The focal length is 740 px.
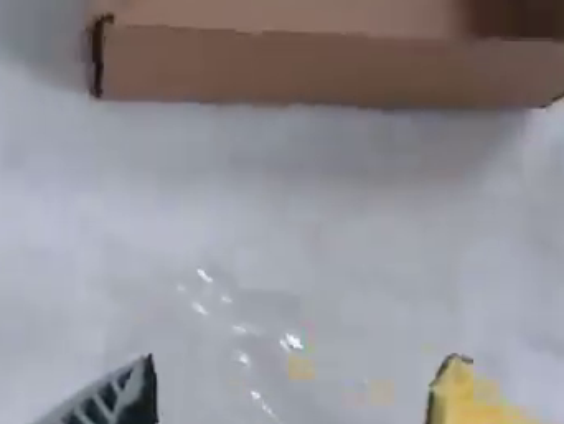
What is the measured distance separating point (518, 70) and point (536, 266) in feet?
0.21

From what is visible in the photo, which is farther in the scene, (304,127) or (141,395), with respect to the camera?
(304,127)

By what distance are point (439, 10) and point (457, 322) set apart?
0.10 metres

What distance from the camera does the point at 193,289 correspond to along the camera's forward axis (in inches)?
8.50

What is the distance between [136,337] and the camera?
0.21 m

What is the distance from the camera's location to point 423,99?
23.6 centimetres

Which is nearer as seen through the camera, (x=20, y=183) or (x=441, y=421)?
(x=441, y=421)

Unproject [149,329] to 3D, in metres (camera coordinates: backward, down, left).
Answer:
(-0.211, 0.034, 0.038)

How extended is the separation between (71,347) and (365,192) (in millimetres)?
100

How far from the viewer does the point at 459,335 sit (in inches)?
9.14

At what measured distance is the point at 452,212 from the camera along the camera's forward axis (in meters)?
0.24

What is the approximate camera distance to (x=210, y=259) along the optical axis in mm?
219

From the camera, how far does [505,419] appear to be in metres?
0.10

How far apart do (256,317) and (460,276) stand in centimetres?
6.6

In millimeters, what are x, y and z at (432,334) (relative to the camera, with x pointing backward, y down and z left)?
(-230, 37, -45)

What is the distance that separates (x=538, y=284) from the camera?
0.793 feet
